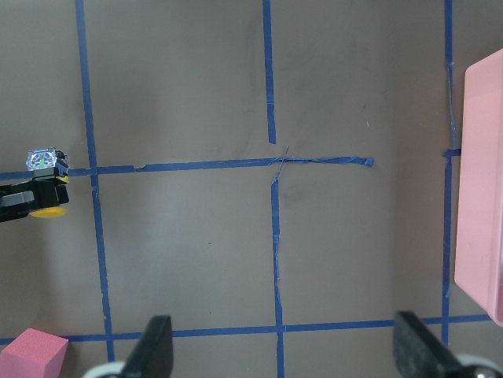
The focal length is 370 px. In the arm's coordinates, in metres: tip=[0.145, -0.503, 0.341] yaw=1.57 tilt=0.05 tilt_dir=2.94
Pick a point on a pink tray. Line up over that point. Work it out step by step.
Pink tray: pixel (477, 275)
Going straight down, the gripper lands at: (261, 219)
Gap right in the image ≈ 0.263 m
Gap up in the image ≈ -0.067 m
Image right, in the arm's axes = (cos(yaw), sin(yaw)) = (cos(1.57), sin(1.57)) = (0.001, 1.000)
Image up, in the arm's axes = (-sin(yaw), cos(yaw)) = (-1.000, 0.001)
Move = gap right × image right + gap up × image up = 0.263 × (0.001, 1.000) + (-0.067) × (-1.000, 0.001) = (0.067, 0.263) m
New position = tip + move = (0.145, -0.503) + (0.067, 0.263) = (0.212, -0.240) m
Length of the move = √(0.067² + 0.263²) = 0.271 m
Lined up already (within 0.02 m)? 0.271 ≥ 0.02, so no
